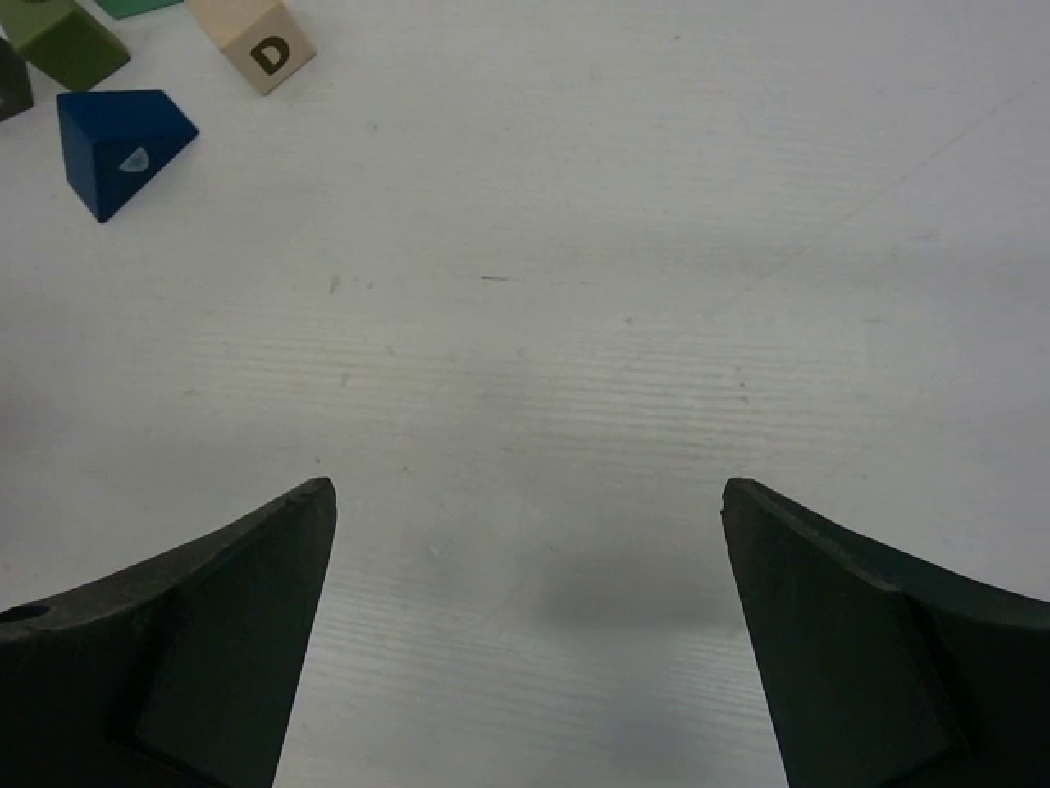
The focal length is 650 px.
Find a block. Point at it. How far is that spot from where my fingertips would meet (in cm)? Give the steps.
Where the fingertips would meet: pixel (532, 482), depth ≈ 14.9 cm
Block: pixel (122, 135), depth ≈ 24.7 cm
Ahead = object depth − fingertip depth = 24.7 − 14.9 = 9.8 cm
Right of the fingertips ≈ -16.0 cm
Down from the fingertips ≈ -12.2 cm
Distance = √(ahead² + right² + down²) = √(9.8² + (-16.0)² + (-12.2)²) = 22.4 cm
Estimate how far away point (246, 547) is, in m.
0.10
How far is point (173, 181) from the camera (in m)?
0.27
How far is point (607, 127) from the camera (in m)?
0.24
